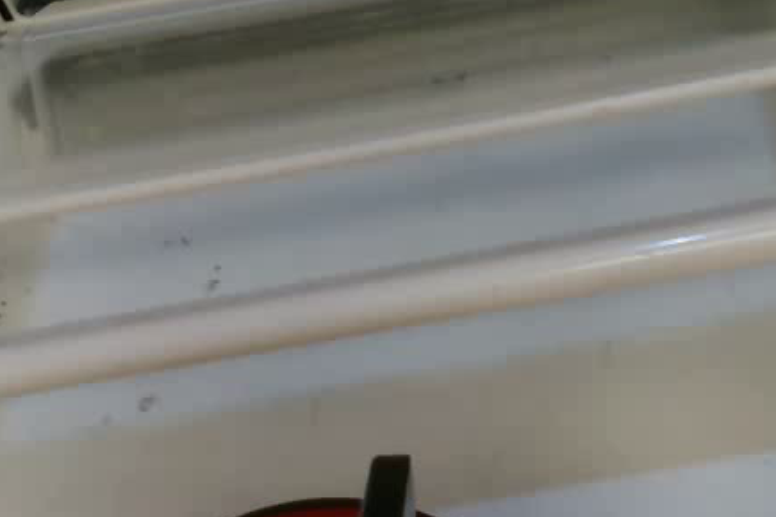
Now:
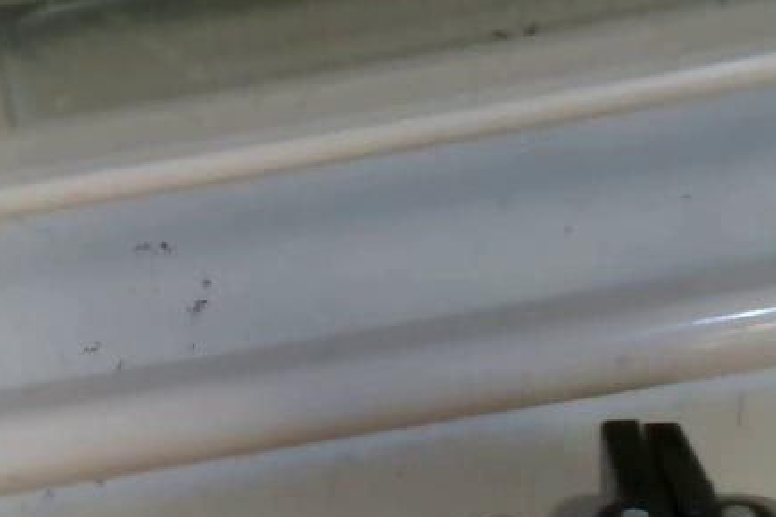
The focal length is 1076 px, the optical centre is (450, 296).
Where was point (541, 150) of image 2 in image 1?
[469, 167]
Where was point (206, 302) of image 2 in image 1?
[217, 281]
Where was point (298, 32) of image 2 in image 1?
[283, 78]
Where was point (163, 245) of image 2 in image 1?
[183, 240]
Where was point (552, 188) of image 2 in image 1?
[477, 195]
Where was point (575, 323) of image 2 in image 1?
[467, 264]
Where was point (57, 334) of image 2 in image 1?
[105, 307]
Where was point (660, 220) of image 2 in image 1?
[556, 217]
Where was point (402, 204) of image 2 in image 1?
[364, 208]
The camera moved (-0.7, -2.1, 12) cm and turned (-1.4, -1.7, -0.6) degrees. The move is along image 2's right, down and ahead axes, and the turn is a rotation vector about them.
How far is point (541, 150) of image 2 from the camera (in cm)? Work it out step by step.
In image 1: (469, 167)
Lens distortion: small
Without the rotation = (469, 167) rotated by (1.4, 1.7, 0.6) degrees = (503, 140)
Disparity in x = 503 - 541 = -38 px
Pixels from centre = 503 - 450 = 53 px
Depth = (focal length * move right - pixels from centre * move ahead) / disparity = (1076 * (-0.7) - 53 * 12) / (-38) = (-753.2 - 636) / (-38) = -1389.2 / (-38) = 36.6 cm
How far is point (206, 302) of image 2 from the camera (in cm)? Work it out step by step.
In image 1: (217, 281)
Lens distortion: small
Without the rotation = (217, 281) rotated by (1.4, 1.7, 0.6) degrees = (250, 253)
Disparity in y = 253 - 302 = -49 px
Pixels from centre = 253 - 296 = -43 px
Depth = (focal length * move down - pixels from centre * move ahead) / disparity = (1076 * (-2.1) - (-43) * 12) / (-49) = (-2259.6 - (-516)) / (-49) = -1743.6 / (-49) = 35.6 cm
